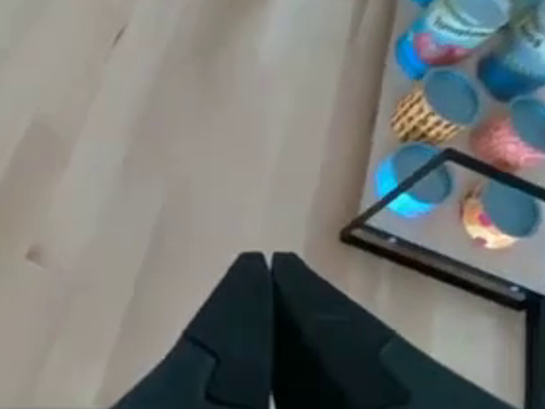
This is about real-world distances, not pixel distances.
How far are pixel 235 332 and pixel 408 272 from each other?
58.7 centimetres

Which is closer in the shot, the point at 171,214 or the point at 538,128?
the point at 171,214

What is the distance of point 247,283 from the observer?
0.091m

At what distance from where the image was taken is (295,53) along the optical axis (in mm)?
707

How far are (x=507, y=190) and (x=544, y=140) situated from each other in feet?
0.204

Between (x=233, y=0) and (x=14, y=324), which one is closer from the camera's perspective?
(x=14, y=324)

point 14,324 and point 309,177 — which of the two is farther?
point 309,177

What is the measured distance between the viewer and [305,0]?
2.443 feet

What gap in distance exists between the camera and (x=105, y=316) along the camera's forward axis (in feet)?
1.695

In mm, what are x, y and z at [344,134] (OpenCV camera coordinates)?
(74, -75, 683)

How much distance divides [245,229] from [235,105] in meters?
0.137

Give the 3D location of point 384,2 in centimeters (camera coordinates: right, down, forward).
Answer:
(13.7, -25.0, 79.0)

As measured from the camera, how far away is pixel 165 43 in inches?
25.53

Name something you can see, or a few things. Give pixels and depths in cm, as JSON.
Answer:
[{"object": "cans", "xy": [478, 6], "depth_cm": 62.1}]

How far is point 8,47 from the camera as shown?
0.579 m

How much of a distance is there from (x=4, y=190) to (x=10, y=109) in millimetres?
83

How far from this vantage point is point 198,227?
0.580 m

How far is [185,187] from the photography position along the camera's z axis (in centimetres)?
59.1
